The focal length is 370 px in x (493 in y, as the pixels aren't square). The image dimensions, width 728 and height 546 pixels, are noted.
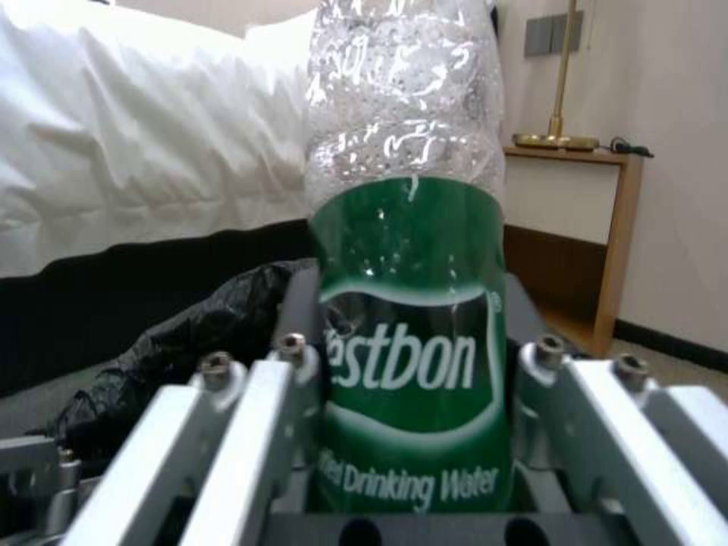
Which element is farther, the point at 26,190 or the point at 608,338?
the point at 608,338

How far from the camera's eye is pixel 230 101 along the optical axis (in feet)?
1.873

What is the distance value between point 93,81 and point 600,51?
1.343 meters

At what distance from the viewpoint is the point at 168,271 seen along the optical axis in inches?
22.32

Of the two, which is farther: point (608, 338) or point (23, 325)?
point (608, 338)

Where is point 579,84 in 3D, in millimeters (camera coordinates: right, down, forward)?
(709, -467, 1208)

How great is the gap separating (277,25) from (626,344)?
1882 millimetres

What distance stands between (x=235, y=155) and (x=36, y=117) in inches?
9.21

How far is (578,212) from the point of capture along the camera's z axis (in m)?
0.937

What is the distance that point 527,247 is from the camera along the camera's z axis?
128.9cm

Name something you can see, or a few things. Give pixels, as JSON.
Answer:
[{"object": "green label", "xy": [413, 356]}]

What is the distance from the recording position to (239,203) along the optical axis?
0.594 metres

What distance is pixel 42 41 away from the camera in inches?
15.94

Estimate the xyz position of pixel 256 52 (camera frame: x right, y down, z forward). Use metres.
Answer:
(-0.189, -0.289, 0.641)

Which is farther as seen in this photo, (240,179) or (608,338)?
(608,338)

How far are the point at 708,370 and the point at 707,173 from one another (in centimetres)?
41.4

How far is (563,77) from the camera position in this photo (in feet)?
3.478

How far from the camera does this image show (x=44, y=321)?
46.7 cm
